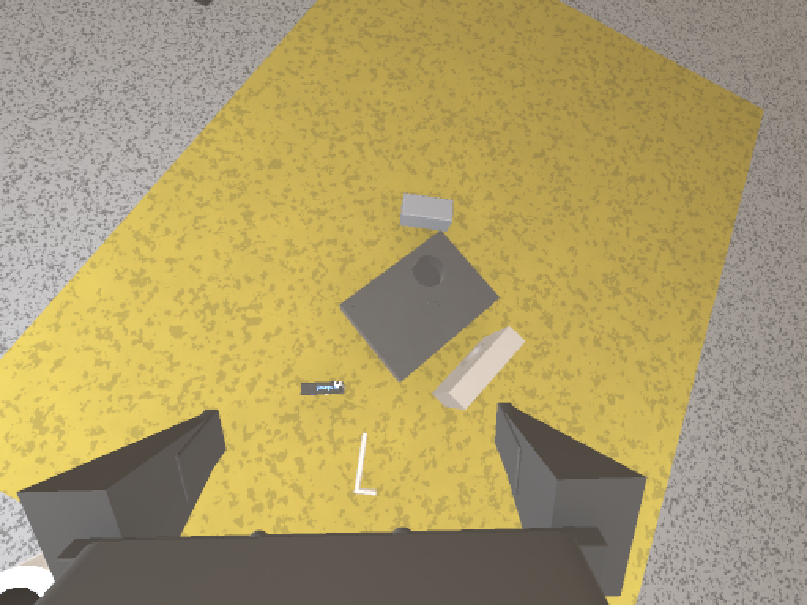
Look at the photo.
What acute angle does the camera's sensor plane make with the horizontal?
About 16 degrees
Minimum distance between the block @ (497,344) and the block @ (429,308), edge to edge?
About 0.03 metres
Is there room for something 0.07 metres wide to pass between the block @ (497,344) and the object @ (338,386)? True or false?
True
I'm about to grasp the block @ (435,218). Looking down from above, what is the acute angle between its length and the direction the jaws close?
About 6 degrees
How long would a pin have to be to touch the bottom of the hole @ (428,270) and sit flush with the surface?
About 0.03 metres
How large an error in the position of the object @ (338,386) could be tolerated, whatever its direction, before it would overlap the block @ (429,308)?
About 0.06 metres
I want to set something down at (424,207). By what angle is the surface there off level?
About 1 degree
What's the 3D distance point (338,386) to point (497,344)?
About 0.19 metres
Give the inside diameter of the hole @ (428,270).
About 0.04 metres
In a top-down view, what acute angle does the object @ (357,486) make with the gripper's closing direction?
About 82 degrees
